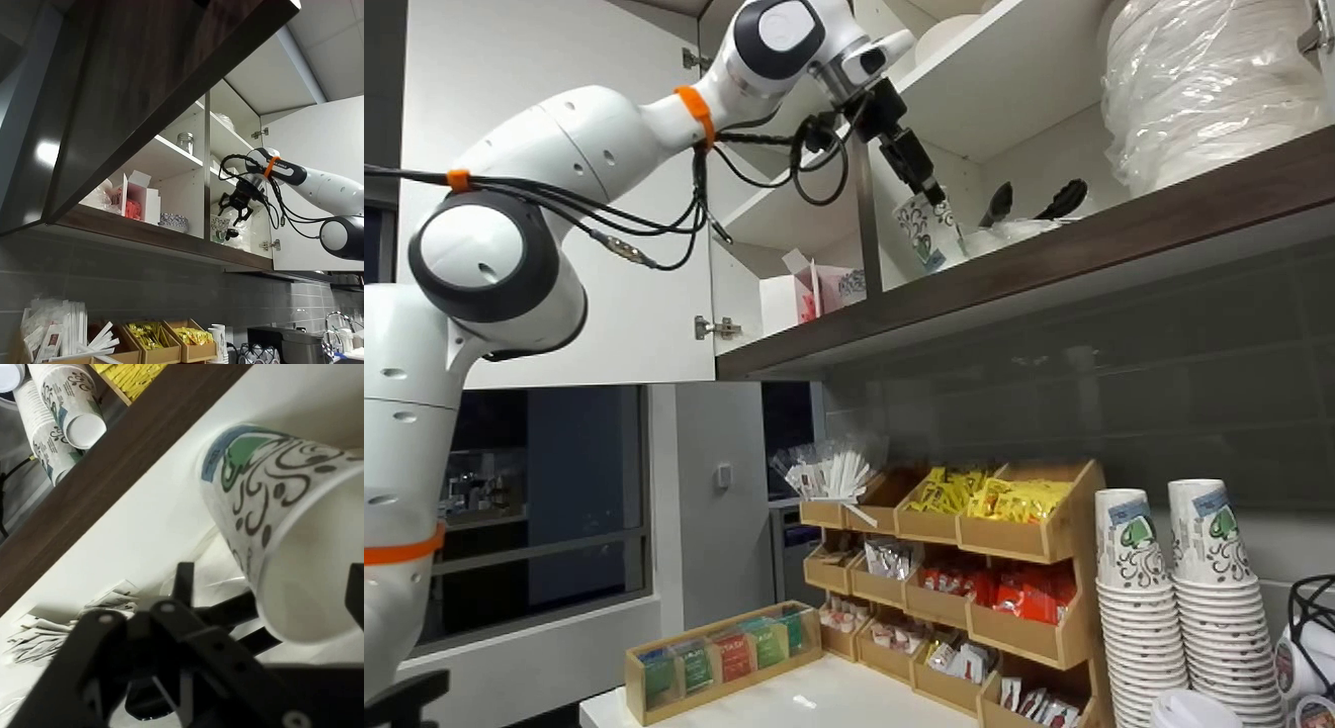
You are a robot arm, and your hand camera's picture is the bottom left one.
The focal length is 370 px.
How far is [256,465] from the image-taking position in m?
0.174

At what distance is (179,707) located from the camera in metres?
0.106

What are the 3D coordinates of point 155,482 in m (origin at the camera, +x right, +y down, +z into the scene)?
(-0.016, -0.039, 0.232)

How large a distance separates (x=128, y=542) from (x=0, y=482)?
650mm

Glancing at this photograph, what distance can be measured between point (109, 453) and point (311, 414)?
136mm

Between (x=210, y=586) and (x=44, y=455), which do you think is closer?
(x=210, y=586)

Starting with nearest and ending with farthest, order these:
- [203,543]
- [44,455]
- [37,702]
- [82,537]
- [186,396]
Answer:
[37,702] < [186,396] < [82,537] < [203,543] < [44,455]

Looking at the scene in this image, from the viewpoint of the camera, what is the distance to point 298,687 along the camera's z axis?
87 mm

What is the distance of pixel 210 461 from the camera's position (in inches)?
8.56

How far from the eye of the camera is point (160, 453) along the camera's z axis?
221 mm

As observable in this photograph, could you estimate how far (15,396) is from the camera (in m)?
0.718

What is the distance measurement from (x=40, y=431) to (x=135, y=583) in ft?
1.395

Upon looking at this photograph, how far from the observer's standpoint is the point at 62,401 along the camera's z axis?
1.777 feet

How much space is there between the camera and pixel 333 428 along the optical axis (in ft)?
0.849

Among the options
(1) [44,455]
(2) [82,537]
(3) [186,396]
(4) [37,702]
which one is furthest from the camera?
(1) [44,455]

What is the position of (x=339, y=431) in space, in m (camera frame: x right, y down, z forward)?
(0.114, -0.083, 0.263)

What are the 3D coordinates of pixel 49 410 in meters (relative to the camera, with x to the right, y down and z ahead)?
(-0.200, -0.206, 0.577)

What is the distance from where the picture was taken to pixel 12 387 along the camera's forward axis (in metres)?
0.672

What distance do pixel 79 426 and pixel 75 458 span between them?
6.1 centimetres

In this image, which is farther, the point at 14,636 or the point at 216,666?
the point at 14,636

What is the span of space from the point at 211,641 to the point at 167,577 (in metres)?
0.219

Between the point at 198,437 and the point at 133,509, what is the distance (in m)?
0.062

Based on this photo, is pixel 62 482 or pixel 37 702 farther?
pixel 62 482
